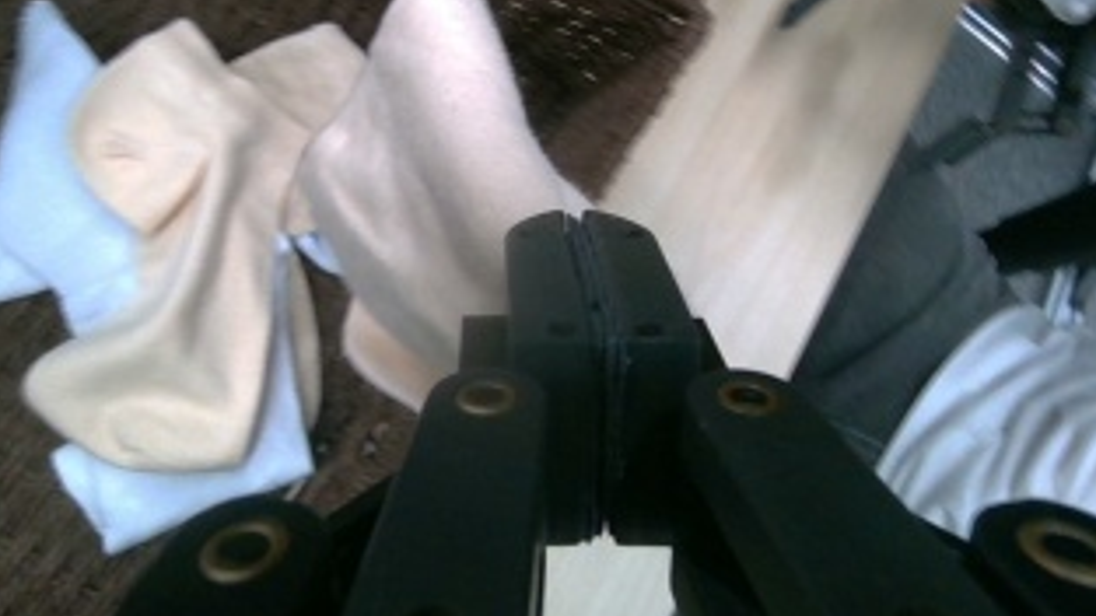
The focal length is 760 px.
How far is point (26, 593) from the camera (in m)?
0.286
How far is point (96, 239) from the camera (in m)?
0.289
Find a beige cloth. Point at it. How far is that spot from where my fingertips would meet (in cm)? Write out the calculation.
Where the fingertips would meet: pixel (565, 278), depth ≈ 11.4 cm
Beige cloth: pixel (148, 390), depth ≈ 27.3 cm
Ahead = object depth − fingertip depth = 27.3 − 11.4 = 15.9 cm
Right of the fingertips ≈ -13.6 cm
Down from the fingertips ≈ 5.1 cm
Distance = √(ahead² + right² + down²) = √(15.9² + (-13.6)² + 5.1²) = 21.5 cm
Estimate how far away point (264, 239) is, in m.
0.301
